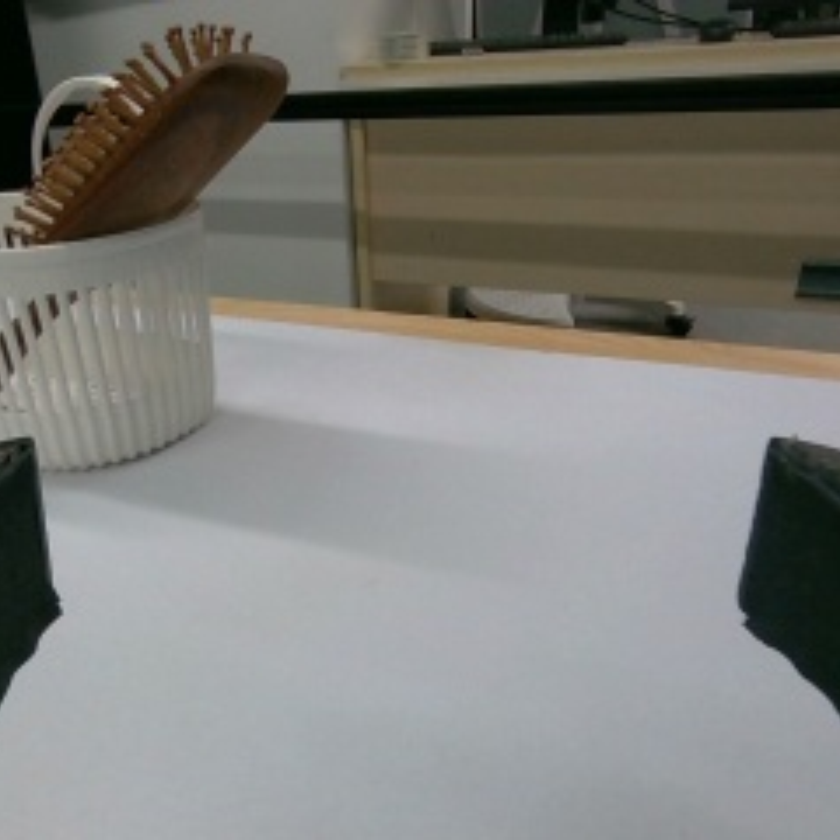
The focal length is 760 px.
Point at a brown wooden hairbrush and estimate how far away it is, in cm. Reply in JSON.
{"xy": [173, 120], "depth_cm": 25.9}
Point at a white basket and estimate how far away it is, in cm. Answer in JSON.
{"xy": [54, 334], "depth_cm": 30.2}
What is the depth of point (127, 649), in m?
0.23
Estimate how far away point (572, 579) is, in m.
0.25
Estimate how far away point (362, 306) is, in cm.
161.5
